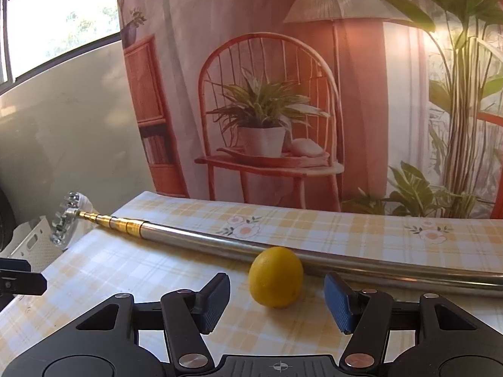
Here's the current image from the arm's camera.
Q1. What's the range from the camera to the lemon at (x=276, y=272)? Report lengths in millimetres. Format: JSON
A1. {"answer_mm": 259}

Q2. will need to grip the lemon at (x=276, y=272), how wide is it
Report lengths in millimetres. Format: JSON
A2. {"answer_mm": 53}

